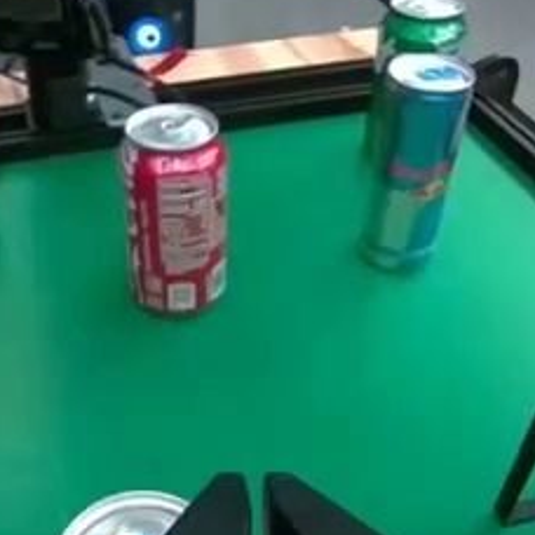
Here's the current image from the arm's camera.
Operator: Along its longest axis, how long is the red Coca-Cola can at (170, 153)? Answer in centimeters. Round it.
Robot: Estimated 13 cm.
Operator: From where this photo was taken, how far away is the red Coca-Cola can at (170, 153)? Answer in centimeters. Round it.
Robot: Its depth is about 43 cm.
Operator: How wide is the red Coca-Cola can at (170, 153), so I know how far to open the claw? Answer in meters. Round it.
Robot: My estimate is 0.06 m.
